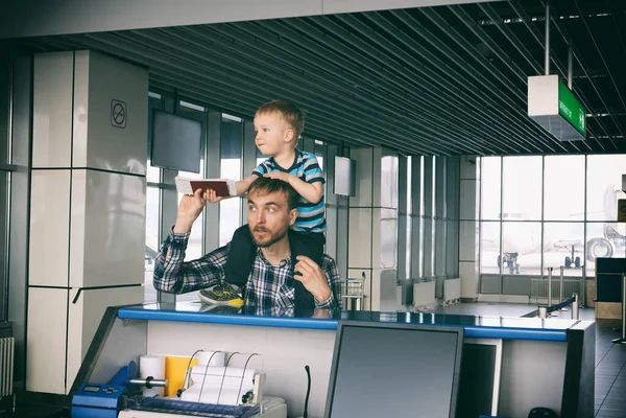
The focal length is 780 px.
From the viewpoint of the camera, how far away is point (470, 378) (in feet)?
9.98

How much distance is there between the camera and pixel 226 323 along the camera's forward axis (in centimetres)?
349

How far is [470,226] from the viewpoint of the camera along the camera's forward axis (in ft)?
82.3

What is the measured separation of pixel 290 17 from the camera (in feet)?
21.5

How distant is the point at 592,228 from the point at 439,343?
888 inches

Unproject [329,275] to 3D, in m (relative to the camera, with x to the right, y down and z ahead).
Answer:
(0.10, 0.41, 4.81)

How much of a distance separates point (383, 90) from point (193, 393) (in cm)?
808

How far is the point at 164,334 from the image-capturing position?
12.4ft

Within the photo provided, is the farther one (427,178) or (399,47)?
(427,178)

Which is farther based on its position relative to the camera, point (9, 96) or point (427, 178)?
point (427, 178)

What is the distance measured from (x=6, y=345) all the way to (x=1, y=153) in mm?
1935

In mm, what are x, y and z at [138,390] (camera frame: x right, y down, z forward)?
(-782, 810, 3502)

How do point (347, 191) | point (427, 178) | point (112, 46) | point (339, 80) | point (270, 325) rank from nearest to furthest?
point (270, 325) < point (112, 46) < point (339, 80) < point (347, 191) < point (427, 178)

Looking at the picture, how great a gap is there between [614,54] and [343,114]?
177 inches

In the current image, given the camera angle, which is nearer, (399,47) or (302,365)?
(302,365)

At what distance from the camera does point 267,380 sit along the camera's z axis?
138 inches

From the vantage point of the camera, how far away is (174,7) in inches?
267

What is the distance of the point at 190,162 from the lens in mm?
10023

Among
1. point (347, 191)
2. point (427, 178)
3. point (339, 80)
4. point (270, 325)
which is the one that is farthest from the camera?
point (427, 178)

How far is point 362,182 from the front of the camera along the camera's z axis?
1734cm

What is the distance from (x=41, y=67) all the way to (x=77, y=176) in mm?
1230

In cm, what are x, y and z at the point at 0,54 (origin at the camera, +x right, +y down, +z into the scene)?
(-315, -155, 790)

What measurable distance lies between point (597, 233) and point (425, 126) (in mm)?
11716
